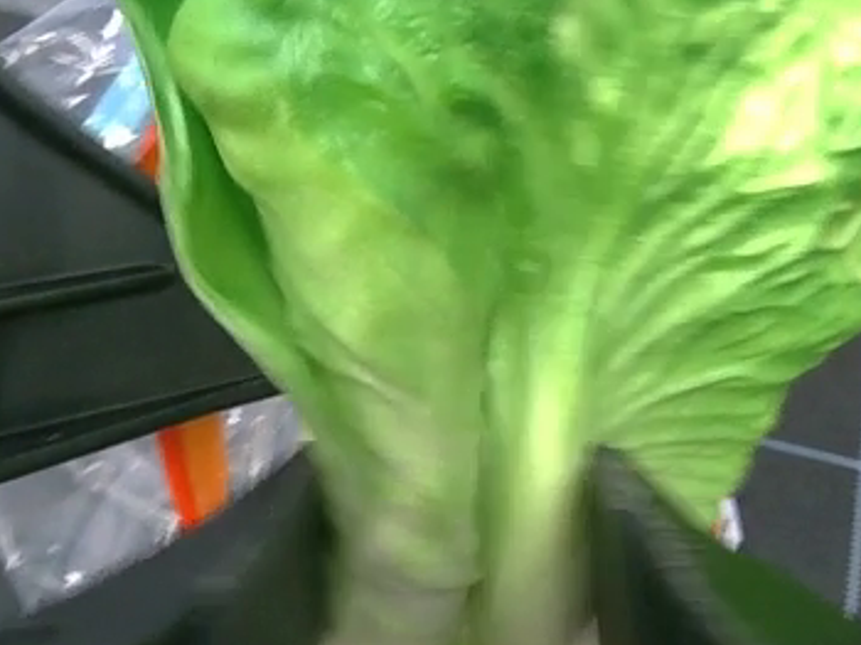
Which direction, left or right, aligns the end effector with the green lettuce seen at (544, 102)? Right, that's it.
How far forward, along the gripper's axis, is the green lettuce seen at (544, 102) from the tips of the jaws? 0.016 meters from the fingertips.
